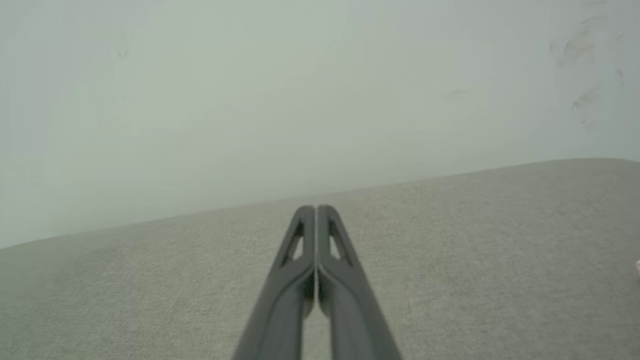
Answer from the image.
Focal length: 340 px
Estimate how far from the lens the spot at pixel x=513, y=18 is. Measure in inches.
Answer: It's 20.3 in away.
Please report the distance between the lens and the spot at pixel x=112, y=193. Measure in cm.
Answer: About 70.9 cm from the camera.
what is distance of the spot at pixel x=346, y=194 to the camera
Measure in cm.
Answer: About 47.2 cm from the camera.
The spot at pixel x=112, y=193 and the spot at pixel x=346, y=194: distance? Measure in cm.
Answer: Around 53.8 cm.
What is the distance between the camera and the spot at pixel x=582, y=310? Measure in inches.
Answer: 8.8 in from the camera.
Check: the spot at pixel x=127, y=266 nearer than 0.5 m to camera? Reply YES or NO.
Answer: YES
